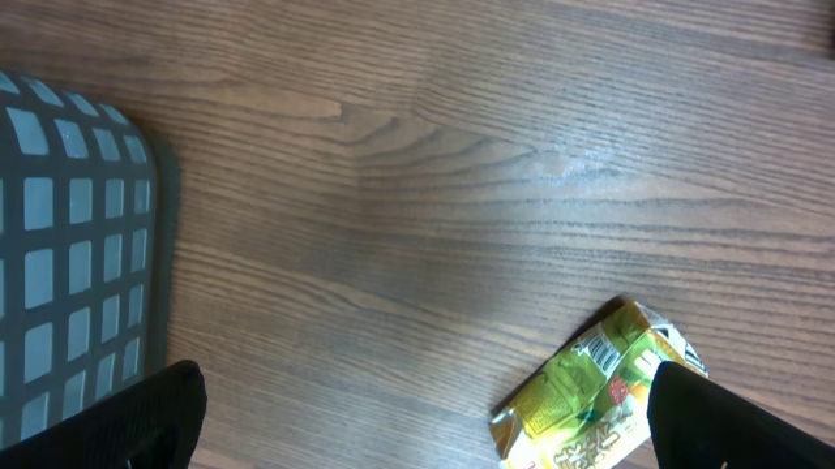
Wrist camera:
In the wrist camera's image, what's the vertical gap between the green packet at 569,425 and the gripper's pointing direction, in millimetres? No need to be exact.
I'd say 144 millimetres down.
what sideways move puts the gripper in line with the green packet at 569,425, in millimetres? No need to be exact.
I'd say 92 millimetres right.
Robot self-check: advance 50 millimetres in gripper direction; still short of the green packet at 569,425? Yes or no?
Yes
